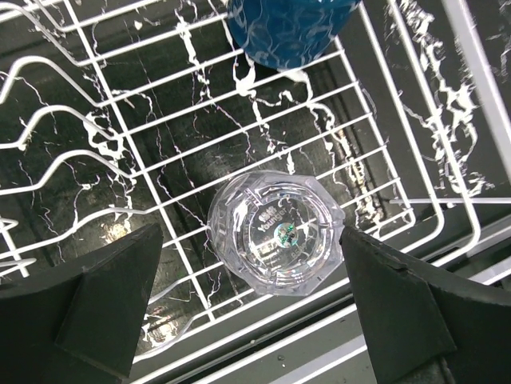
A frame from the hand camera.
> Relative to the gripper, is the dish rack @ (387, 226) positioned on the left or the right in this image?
right
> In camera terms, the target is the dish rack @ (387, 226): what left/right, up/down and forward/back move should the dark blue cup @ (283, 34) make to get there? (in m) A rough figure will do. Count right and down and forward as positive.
[0.11, 0.14, 0.09]
